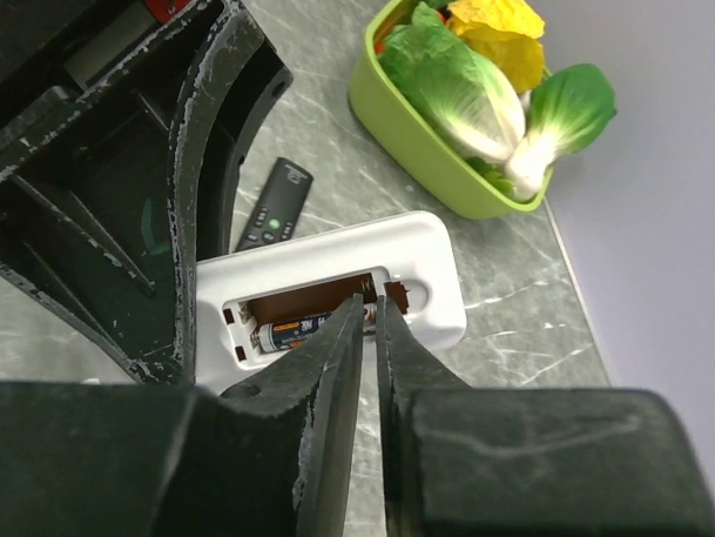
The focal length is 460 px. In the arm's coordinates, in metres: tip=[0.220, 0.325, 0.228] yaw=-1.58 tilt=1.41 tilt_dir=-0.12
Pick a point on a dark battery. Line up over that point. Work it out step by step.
Dark battery: at (283, 336)
Where the gripper would land: (192, 409)
Offset right in the picture: about -0.016 m, ignoring height (the point only appears right of the landing spot because of the viewpoint)
Offset up in the picture: about -0.004 m
Picture right, in the arm's axes = (cos(yaw), sin(yaw)) = (cos(-1.58), sin(-1.58)) = (-0.009, -1.000)
Picture up, in the arm's axes = (-sin(yaw), cos(yaw)) = (1.000, -0.009)
Move = offset right * picture right + offset up * picture up = -0.016 * (-0.009, -1.000) + (-0.004) * (1.000, -0.009) = (-0.004, 0.016) m
Target = tip + move = (0.220, 0.325) + (-0.004, 0.016) = (0.216, 0.341) m
Distance to move = sqrt((-0.004)^2 + 0.016^2) = 0.016 m
Lined up already (within 0.02 m)? 0.016 < 0.02, so yes
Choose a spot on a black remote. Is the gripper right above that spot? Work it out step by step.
Black remote: at (272, 222)
Where the gripper would land: (192, 409)
Offset right in the picture: about 0.033 m
Offset up in the picture: about 0.154 m
Picture right, in the arm's axes = (cos(yaw), sin(yaw)) = (cos(-1.58), sin(-1.58)) = (-0.009, -1.000)
Picture up, in the arm's axes = (-sin(yaw), cos(yaw)) = (1.000, -0.009)
Move = offset right * picture right + offset up * picture up = 0.033 * (-0.009, -1.000) + 0.154 * (1.000, -0.009) = (0.154, -0.034) m
Target = tip + move = (0.220, 0.325) + (0.154, -0.034) = (0.374, 0.291) m
Distance to move = sqrt(0.154^2 + (-0.034)^2) = 0.158 m
Lined up (within 0.02 m)? 0.158 >= 0.02, so no
